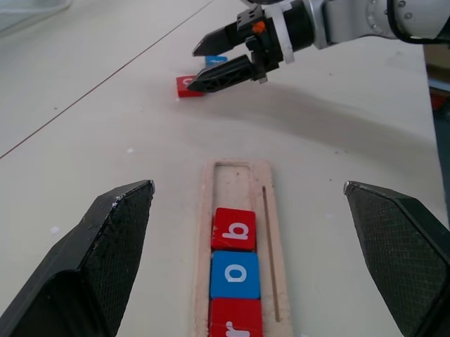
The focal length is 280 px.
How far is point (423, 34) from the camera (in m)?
0.229
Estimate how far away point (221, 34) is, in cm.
31.9
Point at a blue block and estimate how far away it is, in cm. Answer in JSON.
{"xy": [235, 270], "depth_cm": 18.7}
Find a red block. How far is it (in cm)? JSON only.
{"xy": [235, 225], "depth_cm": 20.9}
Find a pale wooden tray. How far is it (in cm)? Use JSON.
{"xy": [240, 184], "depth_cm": 24.7}
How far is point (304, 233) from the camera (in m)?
0.217
